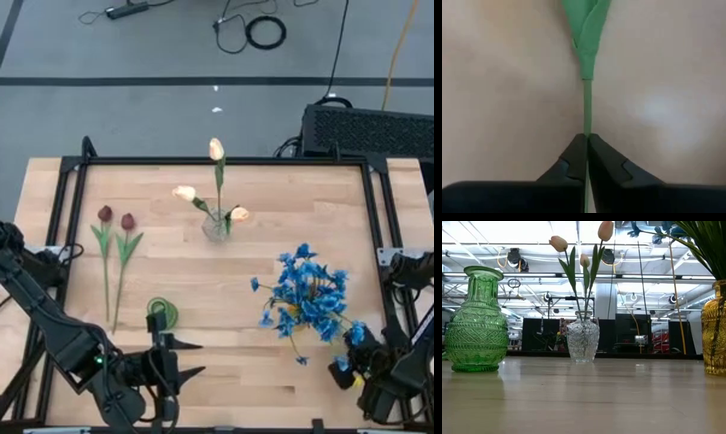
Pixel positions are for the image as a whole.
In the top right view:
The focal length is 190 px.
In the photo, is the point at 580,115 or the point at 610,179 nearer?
the point at 610,179

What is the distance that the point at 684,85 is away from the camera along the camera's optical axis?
0.374 ft

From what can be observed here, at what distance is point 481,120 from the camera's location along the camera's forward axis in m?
0.103

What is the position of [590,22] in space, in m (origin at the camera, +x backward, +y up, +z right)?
(-0.102, 0.045, 0.003)

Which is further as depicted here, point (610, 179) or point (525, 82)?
point (525, 82)

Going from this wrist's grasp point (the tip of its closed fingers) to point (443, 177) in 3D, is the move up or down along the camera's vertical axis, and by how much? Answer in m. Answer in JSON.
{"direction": "down", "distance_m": 0.022}

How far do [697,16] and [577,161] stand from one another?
4.21 inches

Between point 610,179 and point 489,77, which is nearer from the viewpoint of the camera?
point 610,179

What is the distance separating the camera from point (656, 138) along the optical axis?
0.373ft

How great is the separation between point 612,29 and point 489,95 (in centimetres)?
7.8

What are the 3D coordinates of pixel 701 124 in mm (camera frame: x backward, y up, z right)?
(-116, -10, 69)

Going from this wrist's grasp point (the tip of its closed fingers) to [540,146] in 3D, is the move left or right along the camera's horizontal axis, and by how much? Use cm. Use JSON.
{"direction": "left", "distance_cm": 2.7}

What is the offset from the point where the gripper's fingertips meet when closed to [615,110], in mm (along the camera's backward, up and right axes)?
(-1, 16, 15)

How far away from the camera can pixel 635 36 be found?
0.110m

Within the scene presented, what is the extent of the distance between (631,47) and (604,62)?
0.057 ft

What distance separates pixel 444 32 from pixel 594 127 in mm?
99

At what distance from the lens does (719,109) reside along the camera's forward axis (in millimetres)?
117

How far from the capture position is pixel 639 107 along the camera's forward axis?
0.112 m

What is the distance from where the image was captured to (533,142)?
4.19 inches

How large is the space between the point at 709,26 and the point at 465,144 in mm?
154

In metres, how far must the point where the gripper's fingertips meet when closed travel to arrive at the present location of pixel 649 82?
0.048

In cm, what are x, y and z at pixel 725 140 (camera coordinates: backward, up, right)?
(-11.8, -2.0, 8.3)

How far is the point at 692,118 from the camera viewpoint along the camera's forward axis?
11.5 centimetres

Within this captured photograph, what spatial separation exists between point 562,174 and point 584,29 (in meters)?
0.075

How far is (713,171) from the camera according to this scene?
11.8cm
